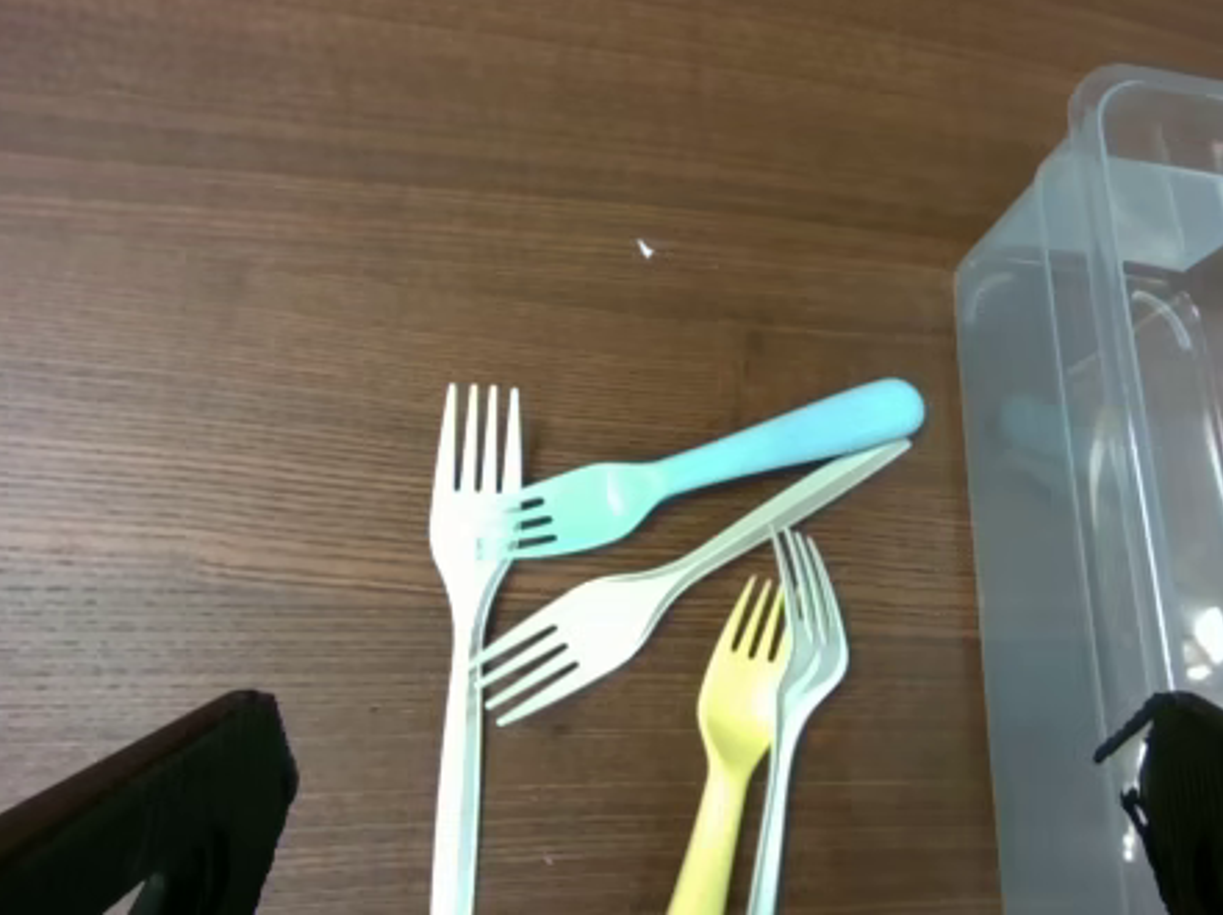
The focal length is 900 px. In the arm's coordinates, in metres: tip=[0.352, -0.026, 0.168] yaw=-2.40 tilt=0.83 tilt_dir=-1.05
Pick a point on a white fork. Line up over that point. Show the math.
White fork: at (461, 508)
Spot straight below the gripper: (565, 738)
Gap right in the picture ~ -0.035 m
Gap up in the picture ~ 0.066 m
Picture right, in the arm's axes = (cos(yaw), sin(yaw)) = (cos(-2.40), sin(-2.40)) = (-0.737, -0.675)
Picture up, in the arm's axes = (-sin(yaw), cos(yaw)) = (0.675, -0.737)
Move = gap right * picture right + gap up * picture up = -0.035 * (-0.737, -0.675) + 0.066 * (0.675, -0.737) = (0.070, -0.025) m
Target = tip + move = (0.352, -0.026) + (0.070, -0.025) = (0.422, -0.051) m
Length of the move = sqrt(0.070**2 + (-0.025)**2) = 0.074 m
Lined up to begin with (within 0.02 m)? 0.074 >= 0.02, so no
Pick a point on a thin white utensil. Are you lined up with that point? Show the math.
Thin white utensil: at (572, 641)
Spot straight below the gripper: (565, 738)
Gap right in the picture ~ 0.001 m
Gap up in the picture ~ 0.028 m
Picture right, in the arm's axes = (cos(yaw), sin(yaw)) = (cos(-2.40), sin(-2.40)) = (-0.737, -0.675)
Picture up, in the arm's axes = (-sin(yaw), cos(yaw)) = (0.675, -0.737)
Move = gap right * picture right + gap up * picture up = 0.001 * (-0.737, -0.675) + 0.028 * (0.675, -0.737) = (0.018, -0.021) m
Target = tip + move = (0.352, -0.026) + (0.018, -0.021) = (0.370, -0.047) m
Length of the move = sqrt(0.018**2 + (-0.021)**2) = 0.028 m
Lined up (within 0.02 m)? 0.028 >= 0.02, so no
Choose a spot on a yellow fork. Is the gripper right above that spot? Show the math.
Yellow fork: at (747, 666)
Spot straight below the gripper: (565, 738)
Gap right in the picture ~ 0.054 m
Gap up in the picture ~ 0.022 m
Picture right, in the arm's axes = (cos(yaw), sin(yaw)) = (cos(-2.40), sin(-2.40)) = (-0.737, -0.675)
Picture up, in the arm's axes = (-sin(yaw), cos(yaw)) = (0.675, -0.737)
Move = gap right * picture right + gap up * picture up = 0.054 * (-0.737, -0.675) + 0.022 * (0.675, -0.737) = (-0.025, -0.053) m
Target = tip + move = (0.352, -0.026) + (-0.025, -0.053) = (0.327, -0.079) m
Length of the move = sqrt((-0.025)**2 + (-0.053)**2) = 0.059 m
Lined up (within 0.02 m)? 0.059 >= 0.02, so no
